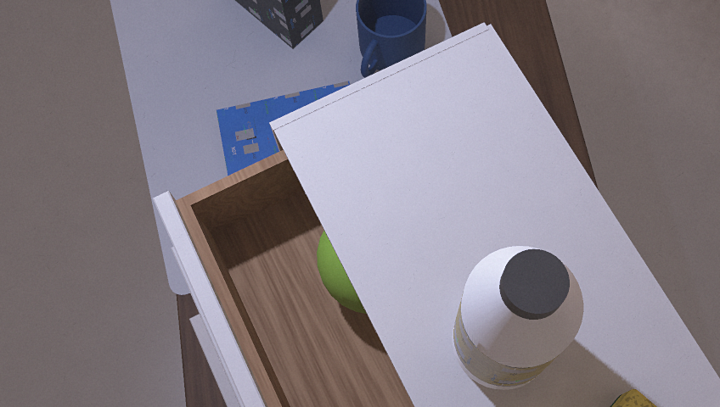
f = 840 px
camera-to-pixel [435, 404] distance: 50.4 cm
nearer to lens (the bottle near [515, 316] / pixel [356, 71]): the bottle near [515, 316]
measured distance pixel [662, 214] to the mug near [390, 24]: 89.5 cm
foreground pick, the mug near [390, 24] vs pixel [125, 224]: the mug near [390, 24]
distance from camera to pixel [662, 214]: 176.2 cm
